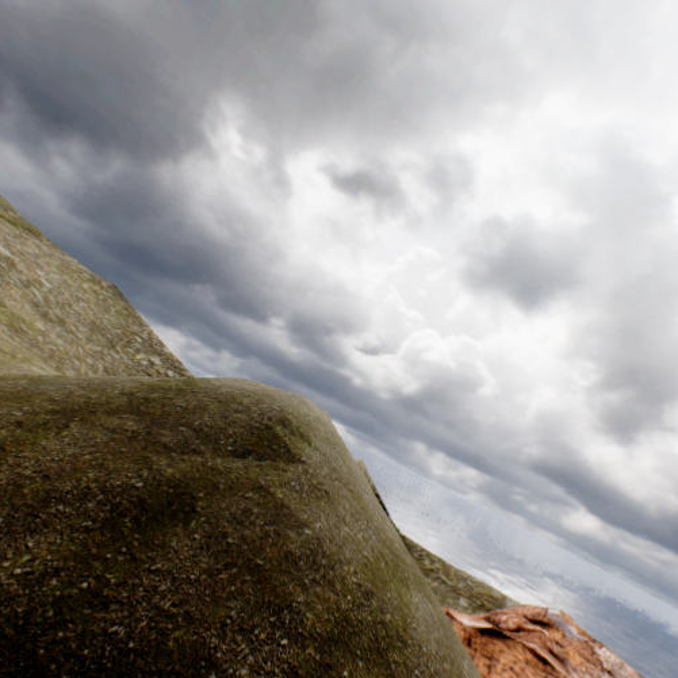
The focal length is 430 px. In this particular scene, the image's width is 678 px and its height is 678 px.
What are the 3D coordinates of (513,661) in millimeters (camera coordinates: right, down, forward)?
(5720, 10558, 14177)

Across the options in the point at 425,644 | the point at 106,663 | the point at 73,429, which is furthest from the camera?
the point at 73,429

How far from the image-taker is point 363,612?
6304 millimetres

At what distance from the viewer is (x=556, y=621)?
22.4 meters

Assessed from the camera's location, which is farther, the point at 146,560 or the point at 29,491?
the point at 29,491

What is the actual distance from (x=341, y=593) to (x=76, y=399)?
6.18m

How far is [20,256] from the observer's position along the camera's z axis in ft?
100

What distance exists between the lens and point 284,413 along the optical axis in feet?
31.1

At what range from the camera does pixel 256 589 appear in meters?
5.66

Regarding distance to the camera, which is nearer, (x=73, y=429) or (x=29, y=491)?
(x=29, y=491)

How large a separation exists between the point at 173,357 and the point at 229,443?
33738 millimetres

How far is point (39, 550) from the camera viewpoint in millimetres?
5313

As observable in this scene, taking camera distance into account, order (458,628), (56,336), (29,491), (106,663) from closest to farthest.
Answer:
1. (106,663)
2. (29,491)
3. (458,628)
4. (56,336)

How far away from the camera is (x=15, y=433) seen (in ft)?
23.5

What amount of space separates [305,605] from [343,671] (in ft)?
2.83

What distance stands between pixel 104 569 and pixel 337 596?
122 inches

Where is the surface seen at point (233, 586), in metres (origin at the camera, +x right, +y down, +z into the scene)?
(-1.35, 3.18, 5.58)

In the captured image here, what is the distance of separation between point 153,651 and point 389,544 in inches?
192

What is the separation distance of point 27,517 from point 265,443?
12.5ft

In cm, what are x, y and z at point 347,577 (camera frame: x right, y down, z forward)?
(13, 362, 659)

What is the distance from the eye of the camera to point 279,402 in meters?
9.96

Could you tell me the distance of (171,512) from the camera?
6283 millimetres

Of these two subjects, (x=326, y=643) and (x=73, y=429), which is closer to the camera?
(x=326, y=643)
